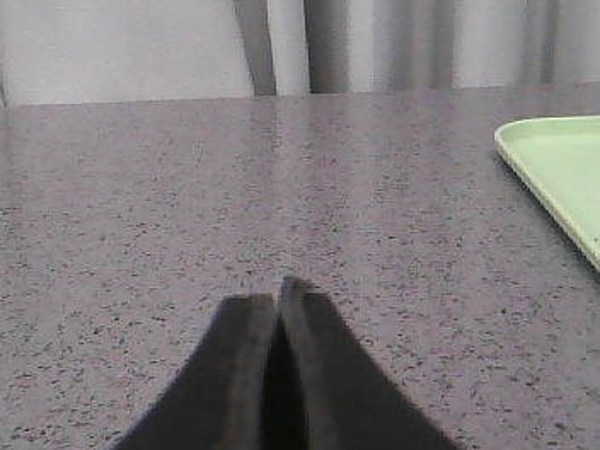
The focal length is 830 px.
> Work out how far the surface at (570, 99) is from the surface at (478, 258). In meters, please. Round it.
0.28m
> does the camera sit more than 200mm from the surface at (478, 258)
yes
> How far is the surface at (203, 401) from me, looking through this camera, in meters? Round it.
0.09m
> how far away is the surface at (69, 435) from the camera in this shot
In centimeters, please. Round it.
27cm
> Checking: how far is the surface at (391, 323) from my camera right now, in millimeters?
325mm
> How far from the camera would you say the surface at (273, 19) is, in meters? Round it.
0.63m
